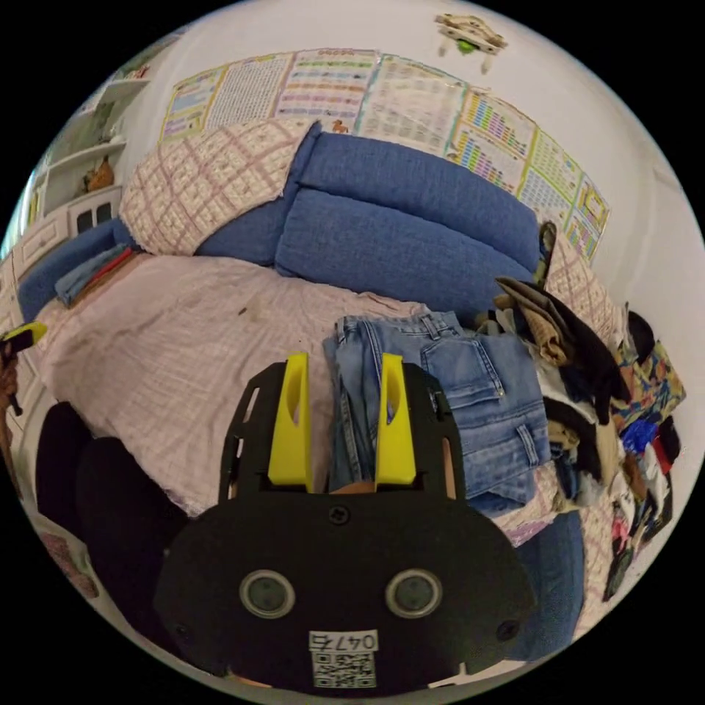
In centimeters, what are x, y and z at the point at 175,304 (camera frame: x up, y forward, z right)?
(17.2, 49.1, -56.5)

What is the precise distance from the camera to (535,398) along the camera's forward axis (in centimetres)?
29.1

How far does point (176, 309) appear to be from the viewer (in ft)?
1.563

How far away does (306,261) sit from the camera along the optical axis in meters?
0.706

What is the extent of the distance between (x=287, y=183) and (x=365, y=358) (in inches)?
31.05

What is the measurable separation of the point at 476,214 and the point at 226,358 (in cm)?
98.9

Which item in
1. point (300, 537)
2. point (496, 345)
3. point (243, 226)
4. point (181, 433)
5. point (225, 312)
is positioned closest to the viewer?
point (300, 537)

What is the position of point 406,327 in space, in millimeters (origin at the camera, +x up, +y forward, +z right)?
(81, 506, 125)

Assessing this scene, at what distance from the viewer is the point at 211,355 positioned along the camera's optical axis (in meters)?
0.402

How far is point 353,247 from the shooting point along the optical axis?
0.671 m

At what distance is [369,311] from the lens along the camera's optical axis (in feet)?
2.311

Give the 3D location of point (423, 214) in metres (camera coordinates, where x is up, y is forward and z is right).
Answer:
(0.552, 0.658, 0.256)

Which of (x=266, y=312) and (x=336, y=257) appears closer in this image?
(x=266, y=312)

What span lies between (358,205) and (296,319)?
1.631 feet

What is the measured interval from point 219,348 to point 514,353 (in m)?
0.642

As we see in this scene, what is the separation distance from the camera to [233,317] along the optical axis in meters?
0.515

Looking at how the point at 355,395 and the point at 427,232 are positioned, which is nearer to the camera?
the point at 355,395

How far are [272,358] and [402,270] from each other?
0.545 metres

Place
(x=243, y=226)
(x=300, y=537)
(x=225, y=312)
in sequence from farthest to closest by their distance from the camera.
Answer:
(x=243, y=226)
(x=225, y=312)
(x=300, y=537)

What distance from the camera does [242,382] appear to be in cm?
38.1

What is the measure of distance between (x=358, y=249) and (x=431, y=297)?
0.329 meters

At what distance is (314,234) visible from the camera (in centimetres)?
65.7
